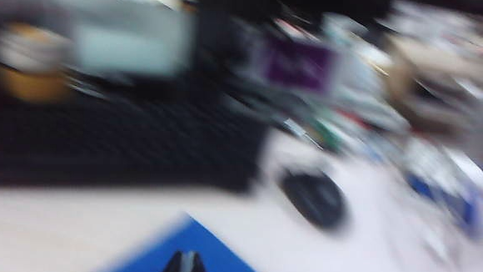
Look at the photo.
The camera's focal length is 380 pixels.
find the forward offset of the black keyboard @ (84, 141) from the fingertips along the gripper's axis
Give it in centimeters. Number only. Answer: 31.9
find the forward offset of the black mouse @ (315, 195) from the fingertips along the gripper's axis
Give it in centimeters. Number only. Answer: 28.3
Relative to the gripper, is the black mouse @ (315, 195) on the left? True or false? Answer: false
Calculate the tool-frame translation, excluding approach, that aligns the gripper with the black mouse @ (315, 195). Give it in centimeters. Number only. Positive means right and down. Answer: (11.7, 23.7)
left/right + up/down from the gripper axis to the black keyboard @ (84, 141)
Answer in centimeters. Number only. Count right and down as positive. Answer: (-16.5, 18.5)
